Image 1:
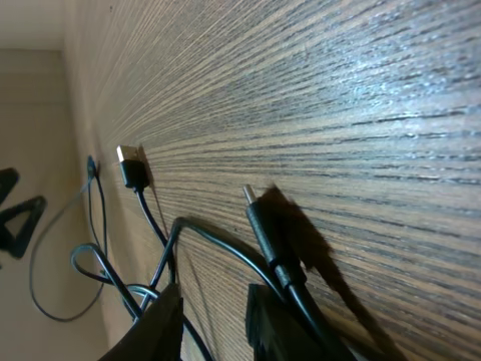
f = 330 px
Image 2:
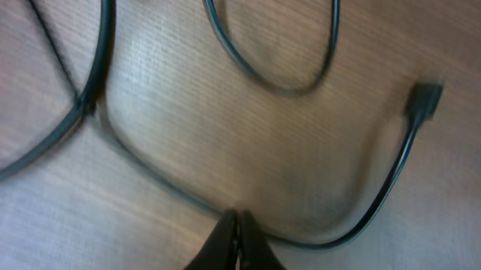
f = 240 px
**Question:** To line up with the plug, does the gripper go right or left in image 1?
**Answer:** Left

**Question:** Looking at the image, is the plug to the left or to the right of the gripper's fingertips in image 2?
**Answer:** Right

